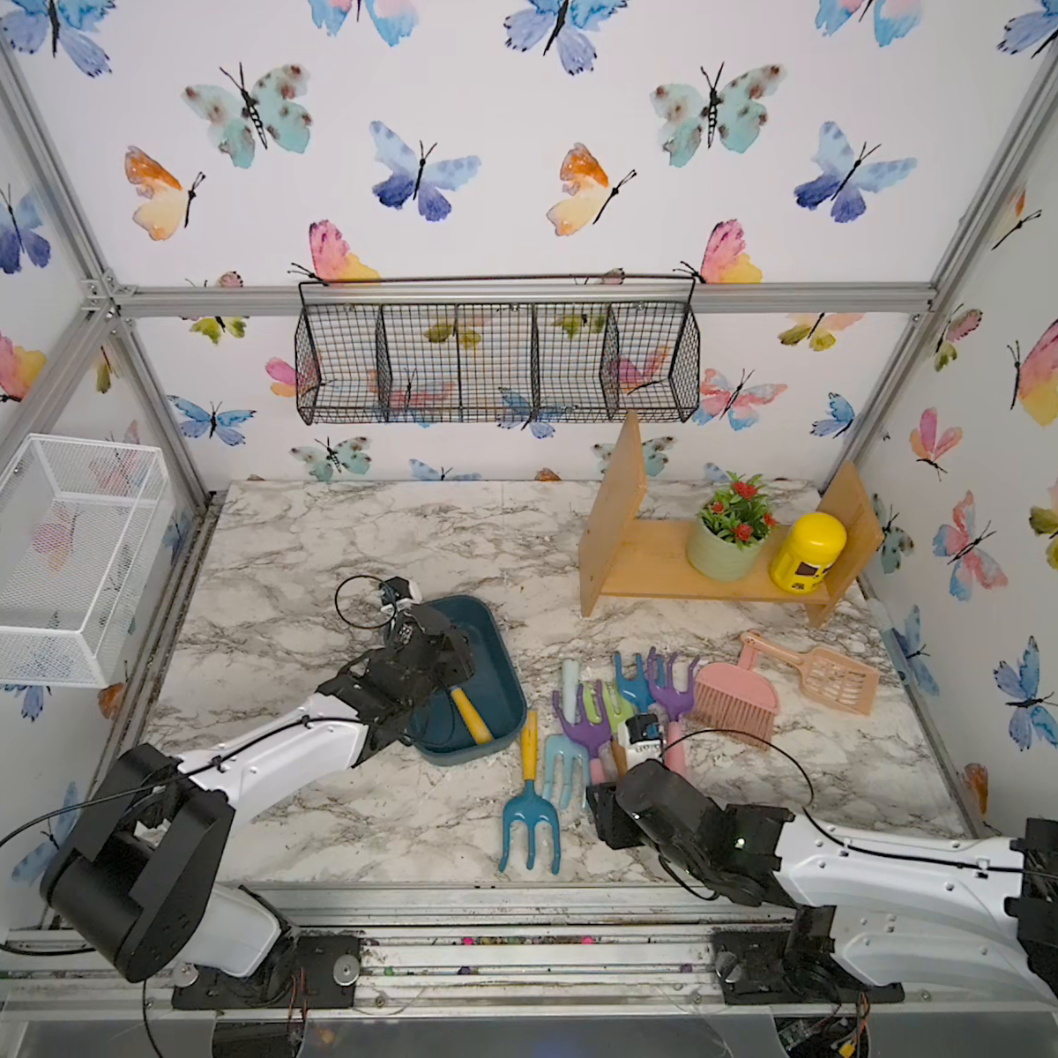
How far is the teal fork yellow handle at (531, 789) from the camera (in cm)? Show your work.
Edge pixels: (531, 710), (531, 868)
Real span ≈ 19.9 cm
Span in the image = 868 - 710 = 158 px
Focal length ≈ 660 px
Distance from the camera = focal length · real span / span in the image = 660 · 19.9 / 158 = 83.1 cm
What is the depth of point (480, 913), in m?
0.819
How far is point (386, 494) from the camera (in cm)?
123.3
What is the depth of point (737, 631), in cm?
104.1
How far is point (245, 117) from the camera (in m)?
0.802
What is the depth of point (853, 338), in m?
1.022
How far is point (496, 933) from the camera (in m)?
0.783
